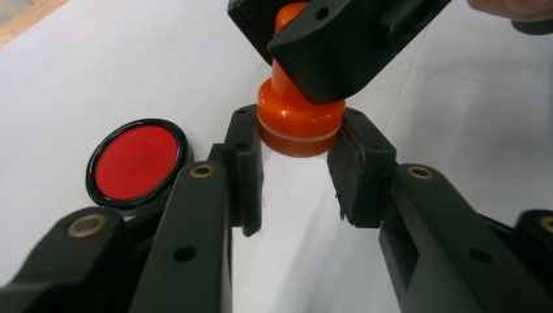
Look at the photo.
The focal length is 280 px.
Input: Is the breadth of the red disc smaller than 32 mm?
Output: No.
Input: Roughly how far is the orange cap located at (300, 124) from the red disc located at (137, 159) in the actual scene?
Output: 143 mm.
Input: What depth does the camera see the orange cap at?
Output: 81 mm.
